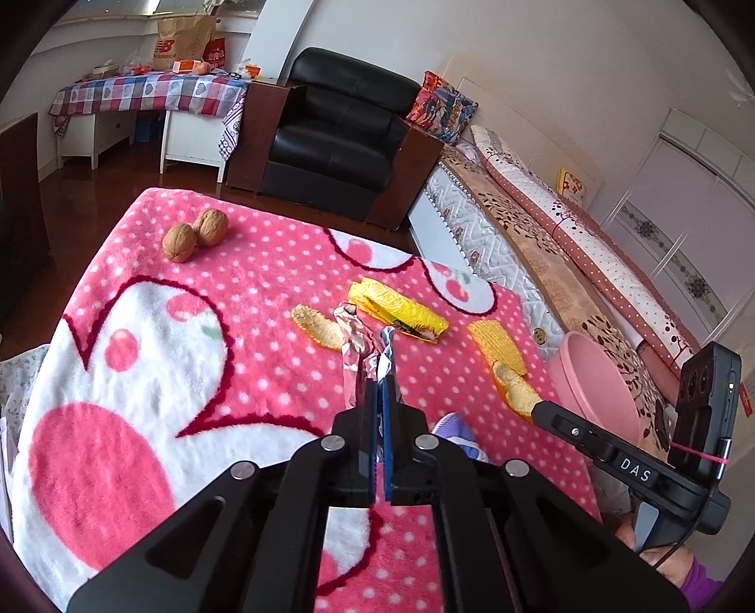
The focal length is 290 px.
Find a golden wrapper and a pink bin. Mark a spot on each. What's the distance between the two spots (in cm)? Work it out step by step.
Golden wrapper: at (376, 299), depth ≈ 25.9 cm
Pink bin: at (588, 382), depth ≈ 42.7 cm
Gap in the image plane ≈ 41.8 cm
Depth gap = 42.7 − 25.9 = 16.8 cm
Straight-line distance = √(gap in the image plane² + depth gap²) = √(41.8² + 16.8²) = 45.0 cm
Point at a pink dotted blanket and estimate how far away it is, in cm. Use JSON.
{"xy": [174, 373], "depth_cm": 15.3}
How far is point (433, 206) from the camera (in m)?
1.225
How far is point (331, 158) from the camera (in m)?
1.130
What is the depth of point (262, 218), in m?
0.281
